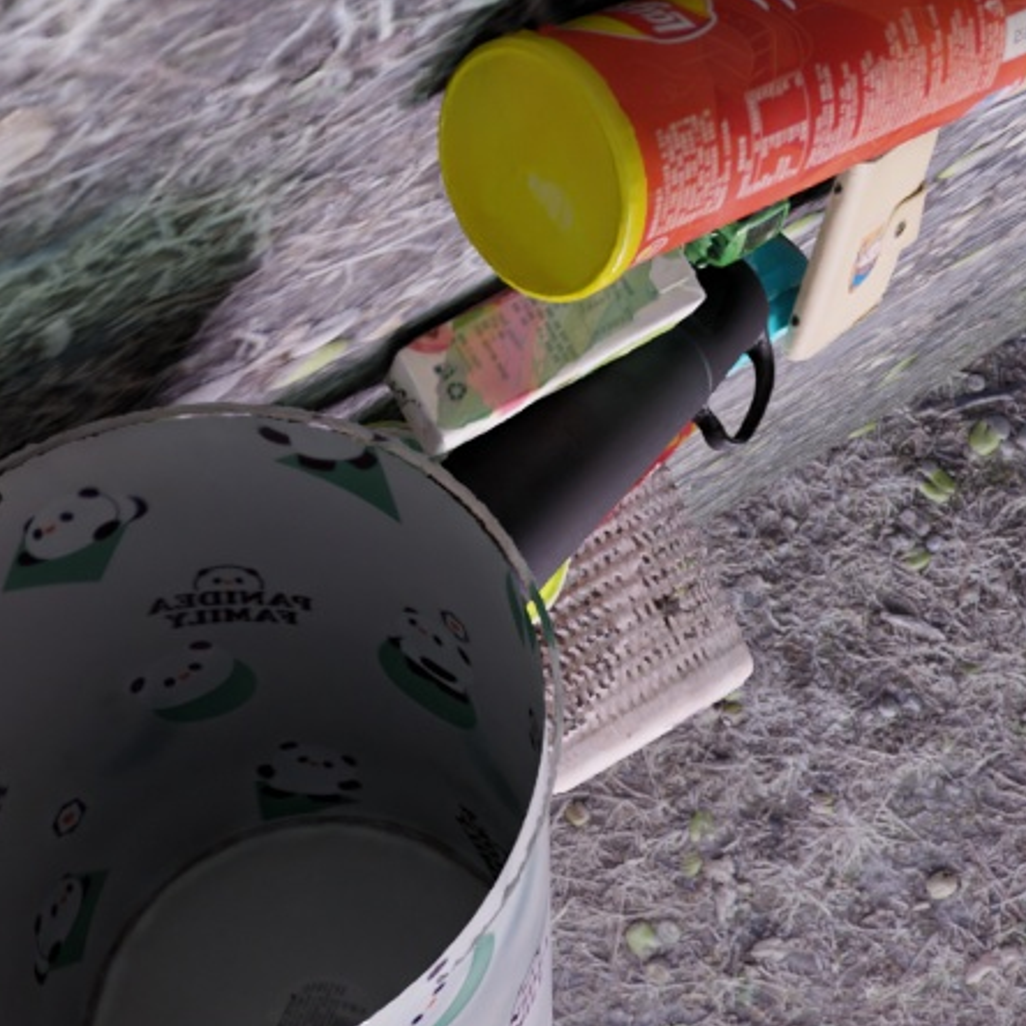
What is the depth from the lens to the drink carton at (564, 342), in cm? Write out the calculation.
Edge pixels: (403, 414), (684, 257)
Physical size across the view ≈ 12.9 cm
Size in pixels = √((684 − 403)² + (414 − 257)²) = 322 px
Focal length ≈ 2120 px
Depth = focal length × physical size ÷ size in pixels = 2120 × 12.9 ÷ 322 = 84.9 cm
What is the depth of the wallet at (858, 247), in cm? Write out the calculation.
Edge pixels: (933, 133), (784, 357)
Physical size across the view ≈ 13.0 cm
Size in pixels = √((933 − 784)² + (357 − 133)²) = 269 px
Depth = focal length × physical size ÷ size in pixels = 2120 × 13.0 ÷ 269 = 102.5 cm
